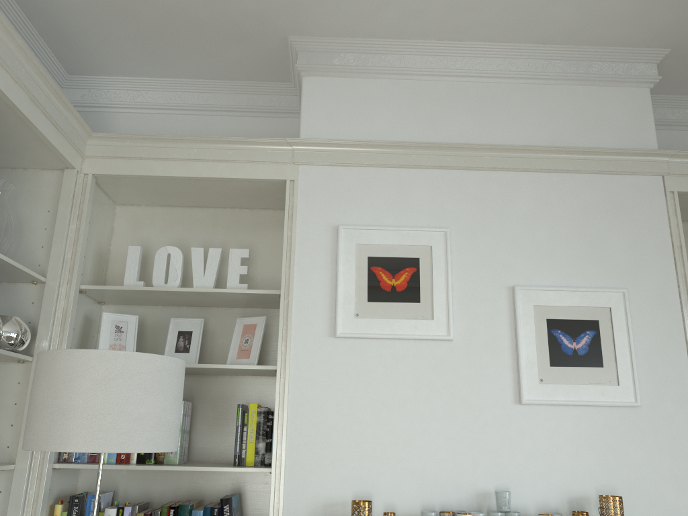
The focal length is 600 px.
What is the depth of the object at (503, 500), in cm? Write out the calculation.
Opposite edges: (503, 490), (503, 512)
Actual size ≈ 8.2 cm
Apparent size = 512 - 490 = 22 px
Depth = focal length · actual size / apparent size = 600 · 8.2 / 22 = 223.6 cm
